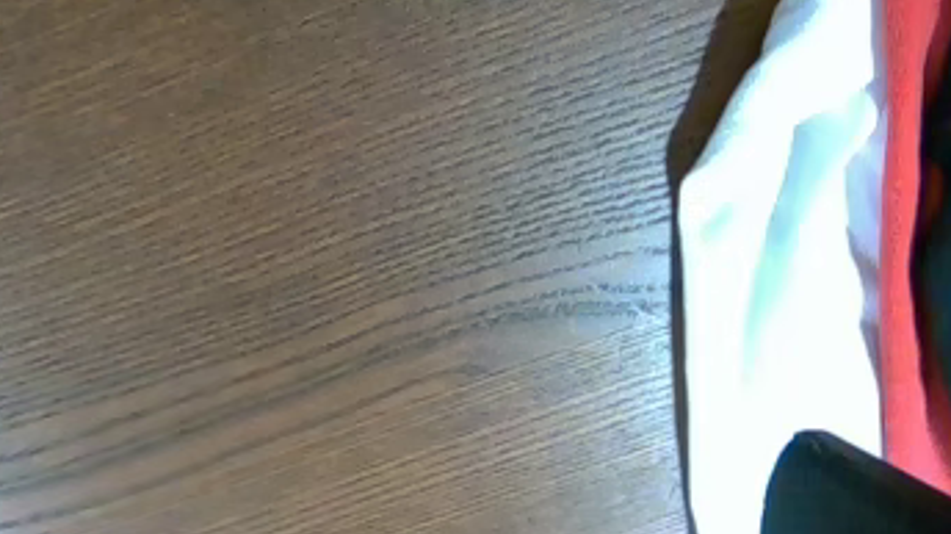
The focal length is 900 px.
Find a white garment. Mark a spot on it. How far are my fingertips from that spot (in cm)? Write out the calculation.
Where the fingertips would meet: pixel (346, 472), depth ≈ 9.5 cm
White garment: pixel (778, 203), depth ≈ 21.4 cm
Forward = object depth − fingertip depth = 21.4 − 9.5 = 11.9 cm
Right of the fingertips ≈ 10.3 cm
Down from the fingertips ≈ -2.0 cm
Total distance = √(forward² + right² + down²) = √(11.9² + 10.3² + (-2.0)²) = 15.9 cm
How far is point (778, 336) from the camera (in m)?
0.226
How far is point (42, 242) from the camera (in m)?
0.215
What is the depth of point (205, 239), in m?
0.216
